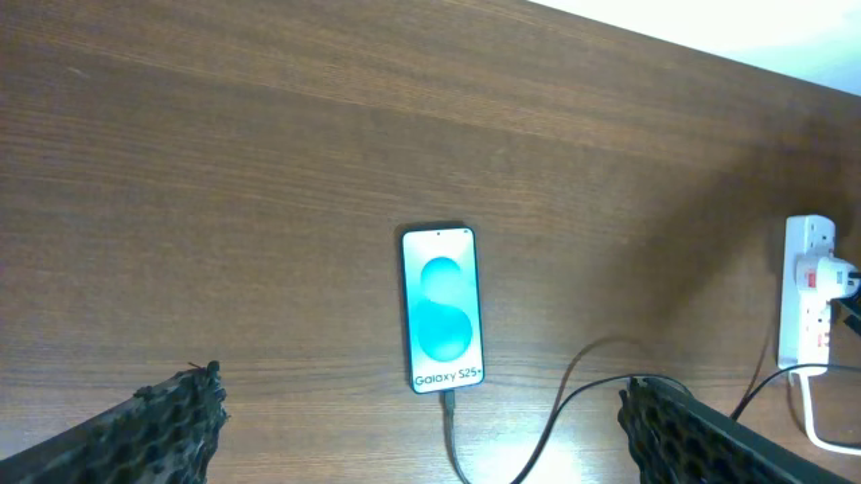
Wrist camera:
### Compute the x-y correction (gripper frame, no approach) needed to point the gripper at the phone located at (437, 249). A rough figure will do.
0.01 metres to the right / 0.12 metres down

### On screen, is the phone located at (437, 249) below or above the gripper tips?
above

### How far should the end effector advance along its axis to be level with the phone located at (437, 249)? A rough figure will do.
~0.31 metres

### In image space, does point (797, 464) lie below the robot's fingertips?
yes

